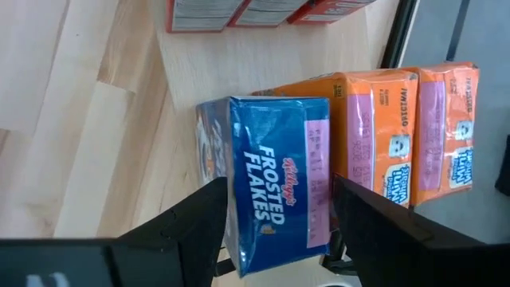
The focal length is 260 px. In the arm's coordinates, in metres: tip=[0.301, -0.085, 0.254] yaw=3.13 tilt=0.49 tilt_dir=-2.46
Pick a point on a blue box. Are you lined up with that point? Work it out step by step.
Blue box: at (263, 134)
Going straight down, the gripper lands at: (281, 188)
Gap right in the image ~ -0.012 m
Gap up in the image ~ 0.024 m
Image right, in the arm's axes = (cos(yaw), sin(yaw)) = (cos(3.13), sin(3.13)) = (-1.000, 0.012)
Image up, in the arm's axes = (-sin(yaw), cos(yaw)) = (-0.012, -1.000)
Move = gap right * image right + gap up * image up = -0.012 * (-1.000, 0.012) + 0.024 * (-0.012, -1.000) = (0.012, -0.024) m
Goal = tip + move = (0.301, -0.085) + (0.012, -0.024) = (0.313, -0.109) m
Length of the move = sqrt(0.012**2 + (-0.024)**2) = 0.027 m
Lined up (within 0.02 m)? 0.027 >= 0.02, so no
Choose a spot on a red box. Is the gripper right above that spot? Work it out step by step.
Red box: at (331, 12)
Going straight down, the gripper lands at: (281, 188)
Gap right in the image ~ 0.079 m
Gap up in the image ~ 0.116 m
Image right, in the arm's axes = (cos(yaw), sin(yaw)) = (cos(3.13), sin(3.13)) = (-1.000, 0.012)
Image up, in the arm's axes = (-sin(yaw), cos(yaw)) = (-0.012, -1.000)
Move = gap right * image right + gap up * image up = 0.079 * (-1.000, 0.012) + 0.116 * (-0.012, -1.000) = (-0.080, -0.115) m
Goal = tip + move = (0.301, -0.085) + (-0.080, -0.115) = (0.221, -0.200) m
Length of the move = sqrt((-0.080)**2 + (-0.115)**2) = 0.140 m
Lined up (within 0.02 m)? 0.140 >= 0.02, so no
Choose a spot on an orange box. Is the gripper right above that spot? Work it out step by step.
Orange box: at (441, 176)
Going straight down, the gripper lands at: (281, 188)
Gap right in the image ~ 0.075 m
Gap up in the image ~ 0.004 m
Image right, in the arm's axes = (cos(yaw), sin(yaw)) = (cos(3.13), sin(3.13)) = (-1.000, 0.012)
Image up, in the arm's axes = (-sin(yaw), cos(yaw)) = (-0.012, -1.000)
Move = gap right * image right + gap up * image up = 0.075 * (-1.000, 0.012) + 0.004 * (-0.012, -1.000) = (-0.075, -0.003) m
Goal = tip + move = (0.301, -0.085) + (-0.075, -0.003) = (0.226, -0.088) m
Length of the move = sqrt((-0.075)**2 + (-0.003)**2) = 0.075 m
Lined up (within 0.02 m)? 0.075 >= 0.02, so no
